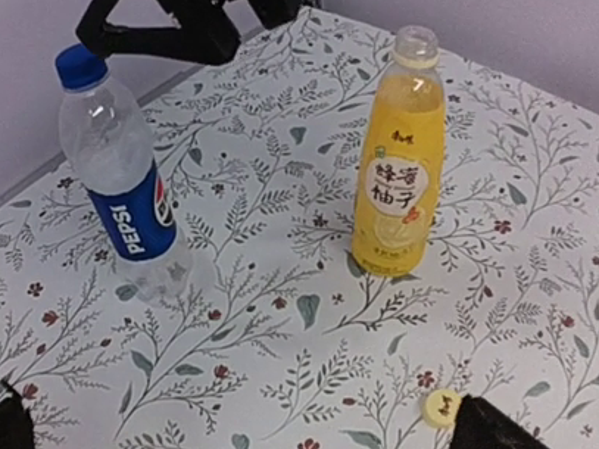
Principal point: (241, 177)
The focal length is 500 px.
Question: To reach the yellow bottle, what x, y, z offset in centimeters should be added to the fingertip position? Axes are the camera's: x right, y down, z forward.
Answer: (10.8, -7.3, 22.9)

